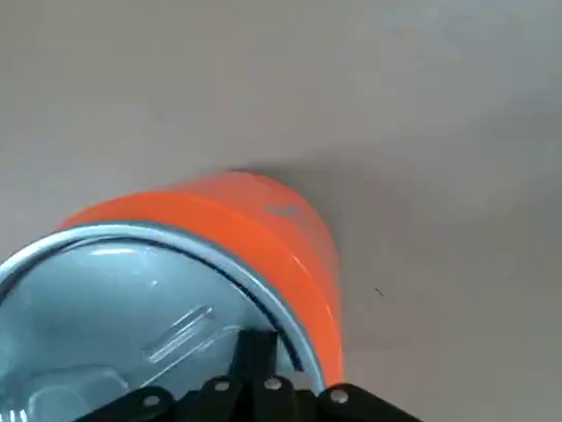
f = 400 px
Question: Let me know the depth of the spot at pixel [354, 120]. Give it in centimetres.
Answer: 33.1 centimetres.

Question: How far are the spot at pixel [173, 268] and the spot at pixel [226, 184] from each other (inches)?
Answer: Approximately 4.7 inches.

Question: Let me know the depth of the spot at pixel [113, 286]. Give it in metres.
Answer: I'd say 0.148 metres.

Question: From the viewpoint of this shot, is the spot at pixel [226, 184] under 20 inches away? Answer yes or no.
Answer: Yes

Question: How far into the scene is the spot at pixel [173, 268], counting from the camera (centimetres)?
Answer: I'd say 14.5 centimetres.

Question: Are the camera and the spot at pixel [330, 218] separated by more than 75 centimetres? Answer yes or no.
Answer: No

